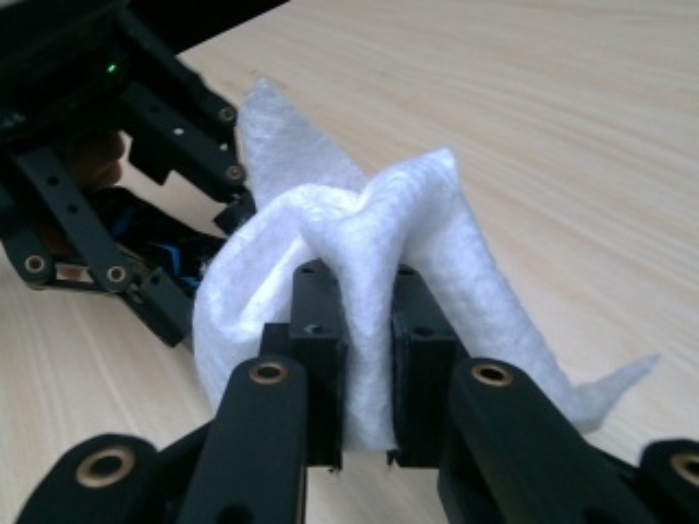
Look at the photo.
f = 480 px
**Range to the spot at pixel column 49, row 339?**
0.229 m

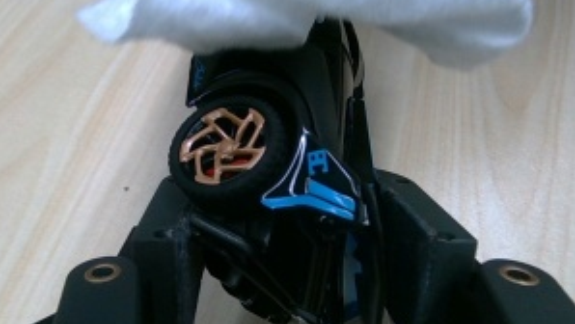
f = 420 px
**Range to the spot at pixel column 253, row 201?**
0.075 m

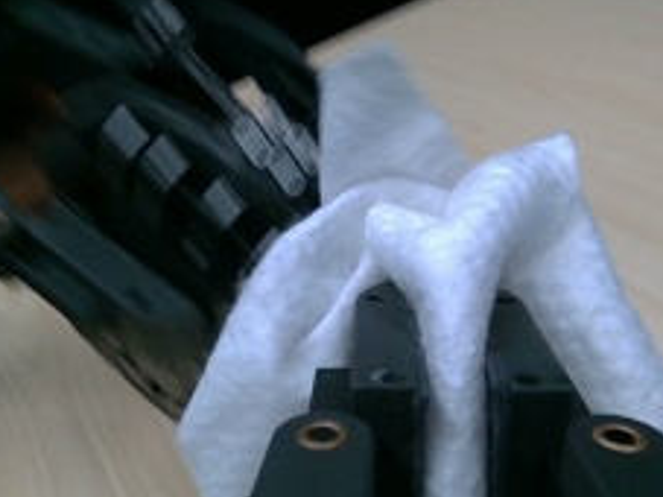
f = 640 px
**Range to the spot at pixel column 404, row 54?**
0.513 m

